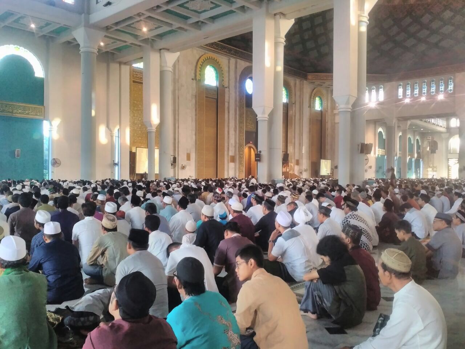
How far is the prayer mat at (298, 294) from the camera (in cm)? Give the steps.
Edges: (298, 282), (298, 304)
Real size: about 21.4 cm
Apparent size = 304 - 282 = 22 px
Focal length: about 390 px
Distance = focal length * real size / apparent size = 390 * 21.4 / 22 = 379.4 cm
